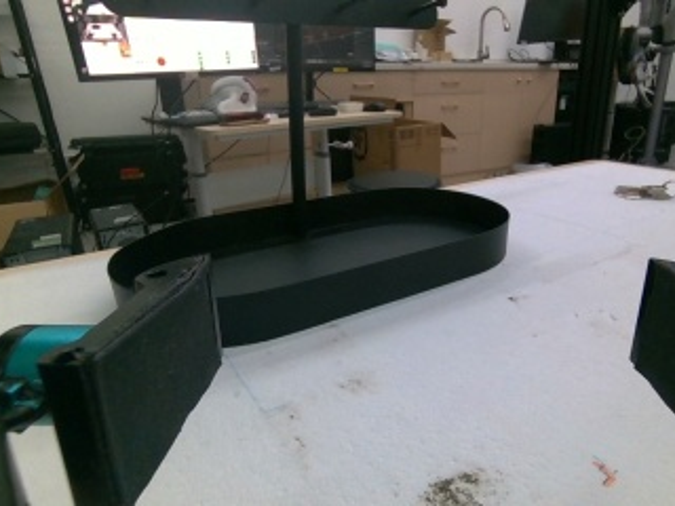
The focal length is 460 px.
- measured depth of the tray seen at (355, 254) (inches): 14.6
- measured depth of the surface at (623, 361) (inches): 8.5
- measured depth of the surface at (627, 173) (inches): 23.7
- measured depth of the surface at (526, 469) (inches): 6.4
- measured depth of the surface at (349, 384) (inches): 8.4
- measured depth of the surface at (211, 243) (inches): 14.8
